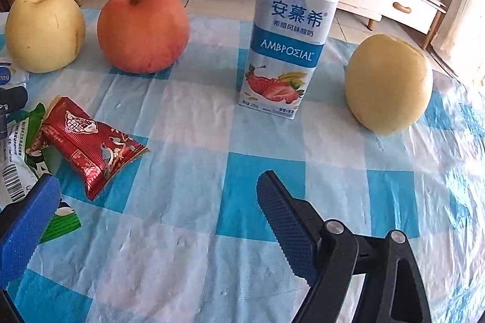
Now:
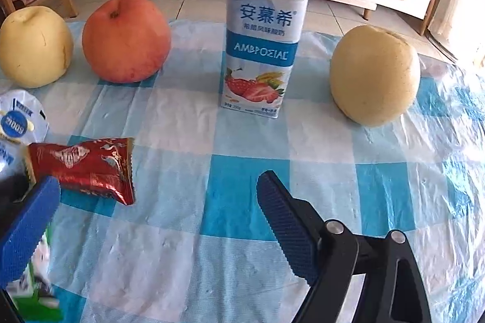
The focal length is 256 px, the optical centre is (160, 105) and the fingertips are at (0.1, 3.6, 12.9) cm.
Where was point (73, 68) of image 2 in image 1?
[84, 55]
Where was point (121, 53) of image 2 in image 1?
[139, 41]
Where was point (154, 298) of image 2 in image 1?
[167, 299]
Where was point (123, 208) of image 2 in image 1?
[135, 204]
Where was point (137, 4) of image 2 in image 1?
out of view
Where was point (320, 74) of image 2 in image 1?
[333, 78]
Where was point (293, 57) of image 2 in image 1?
[317, 59]
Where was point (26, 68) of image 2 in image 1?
[36, 51]
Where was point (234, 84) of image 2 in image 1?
[255, 82]
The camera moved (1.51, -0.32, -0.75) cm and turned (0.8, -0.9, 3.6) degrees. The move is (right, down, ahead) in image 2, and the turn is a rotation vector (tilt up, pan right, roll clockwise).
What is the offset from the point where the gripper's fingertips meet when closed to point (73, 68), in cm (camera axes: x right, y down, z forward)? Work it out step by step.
Same point in image 1: (84, 55)
Lens distortion: small
Without the rotation = (84, 55) rotated by (-0.8, 0.9, -3.6) degrees = (86, 64)
Parallax in x = 86 - 73 = 13 px
Pixels from centre = 86 - 160 = -74 px
Depth = (focal length * move right - pixels from centre * move ahead) / parallax = (256 * 1.51 - (-74) * (-0.75)) / 13 = (386.56 - 55.5) / 13 = 331.06 / 13 = 25.5 cm
Right of the camera ~ -9.1 cm
Down from the camera ~ -3.8 cm
From the fingertips = (right, down, depth) - fingertips = (-9.1, -3.8, 25.5) - (0.1, 3.6, 12.9) = (-9.2, -7.4, 12.6) cm
Would closing now pinch that exact spot? no
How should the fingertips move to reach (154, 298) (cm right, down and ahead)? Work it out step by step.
Same point in image 1: (167, 299)
Lens distortion: too large to triangulate
Depth ~ 11.5 cm
Right of the camera ~ -0.3 cm
Down from the camera ~ 11.0 cm
From the fingertips = (right, down, depth) - fingertips = (-0.3, 11.0, 11.5) - (0.1, 3.6, 12.9) = (-0.4, 7.4, -1.4) cm
Would closing now pinch that exact spot? no
